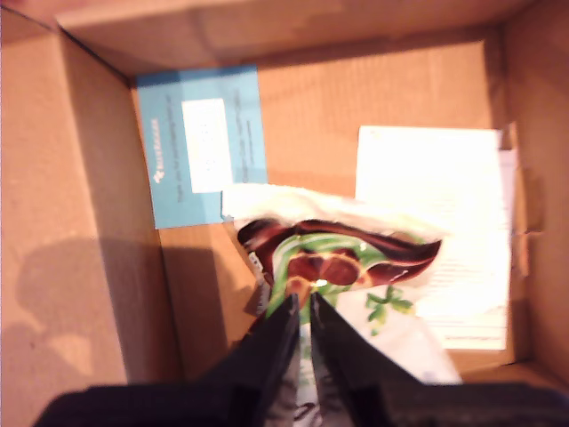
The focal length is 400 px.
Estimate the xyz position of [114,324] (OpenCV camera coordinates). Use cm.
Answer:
(-7.1, 4.2, 16.2)

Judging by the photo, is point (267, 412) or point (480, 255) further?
point (480, 255)

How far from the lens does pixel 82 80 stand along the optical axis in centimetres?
16.3

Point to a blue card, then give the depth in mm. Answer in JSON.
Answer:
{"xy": [203, 143], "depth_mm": 217}

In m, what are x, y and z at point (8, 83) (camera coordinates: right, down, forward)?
(-0.106, -0.051, 0.152)

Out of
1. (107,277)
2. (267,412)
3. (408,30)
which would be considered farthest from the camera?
(408,30)

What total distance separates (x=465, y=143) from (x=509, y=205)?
43 mm

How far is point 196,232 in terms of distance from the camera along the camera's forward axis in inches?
8.74

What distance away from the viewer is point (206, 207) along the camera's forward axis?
8.68 inches

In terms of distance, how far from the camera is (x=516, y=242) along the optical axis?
0.227m

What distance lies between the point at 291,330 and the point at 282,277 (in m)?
0.087

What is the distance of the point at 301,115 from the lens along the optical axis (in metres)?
0.218

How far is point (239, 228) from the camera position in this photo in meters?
0.219

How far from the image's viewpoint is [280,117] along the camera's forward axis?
21.7 centimetres

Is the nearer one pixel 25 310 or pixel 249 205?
pixel 25 310

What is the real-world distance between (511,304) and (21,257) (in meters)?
0.247

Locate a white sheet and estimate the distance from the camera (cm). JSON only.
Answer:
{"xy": [462, 213], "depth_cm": 22.6}

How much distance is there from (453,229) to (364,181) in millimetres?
57

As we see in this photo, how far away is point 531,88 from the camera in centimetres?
20.1
